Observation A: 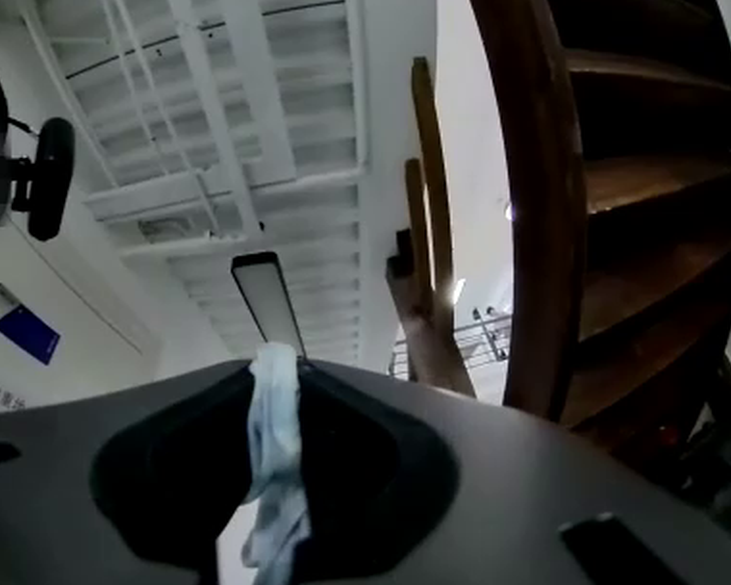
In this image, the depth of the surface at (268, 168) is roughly 87.2cm.
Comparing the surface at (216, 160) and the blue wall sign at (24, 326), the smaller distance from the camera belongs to the blue wall sign at (24, 326).
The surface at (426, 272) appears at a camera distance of 118.8cm.
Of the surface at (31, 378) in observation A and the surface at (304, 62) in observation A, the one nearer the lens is the surface at (31, 378) in observation A.
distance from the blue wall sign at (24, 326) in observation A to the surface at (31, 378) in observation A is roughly 16.1cm
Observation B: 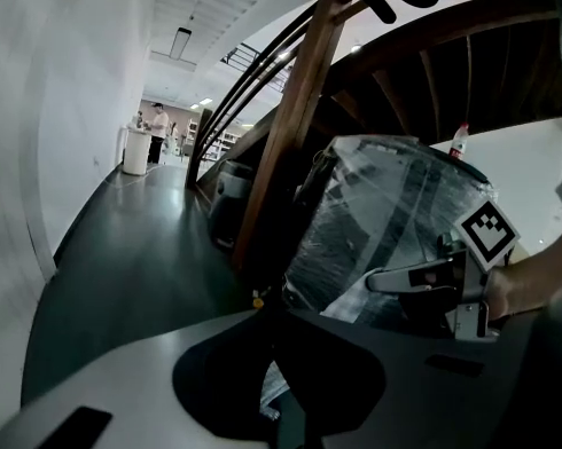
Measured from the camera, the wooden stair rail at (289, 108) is 85.2cm away.
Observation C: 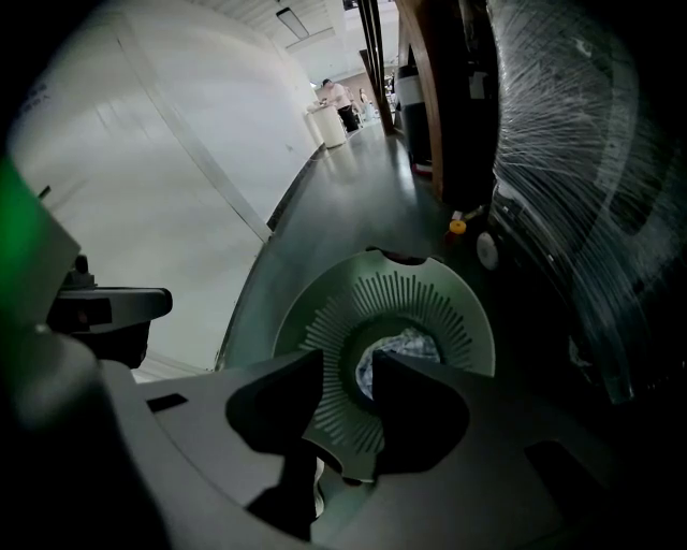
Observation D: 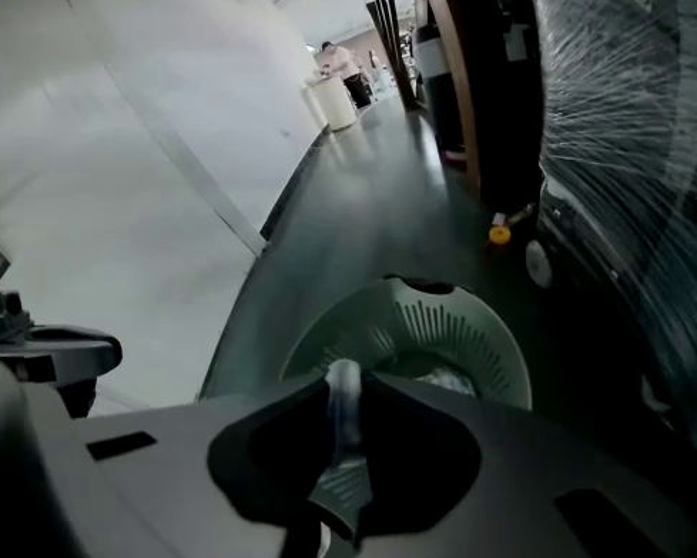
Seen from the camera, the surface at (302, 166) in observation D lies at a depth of 200.8cm.
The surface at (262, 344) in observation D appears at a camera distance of 79.3cm.
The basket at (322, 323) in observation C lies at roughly 36.3cm from the camera.
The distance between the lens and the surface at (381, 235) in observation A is 130.8cm.
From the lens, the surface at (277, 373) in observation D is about 68.4cm away.
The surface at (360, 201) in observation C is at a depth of 101.8cm.
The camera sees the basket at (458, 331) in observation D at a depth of 35.4cm.
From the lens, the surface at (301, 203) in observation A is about 134.3cm away.
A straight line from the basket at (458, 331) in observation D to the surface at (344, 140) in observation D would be 248.7cm long.
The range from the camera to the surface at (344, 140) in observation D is 218.6cm.
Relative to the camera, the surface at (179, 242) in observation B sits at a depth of 128.0cm.
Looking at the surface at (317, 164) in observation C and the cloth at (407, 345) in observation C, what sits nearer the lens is the cloth at (407, 345) in observation C.
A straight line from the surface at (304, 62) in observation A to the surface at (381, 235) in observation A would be 78.8cm long.
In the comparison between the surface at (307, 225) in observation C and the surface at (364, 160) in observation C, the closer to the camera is the surface at (307, 225) in observation C.
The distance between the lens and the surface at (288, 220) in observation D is 138.2cm.
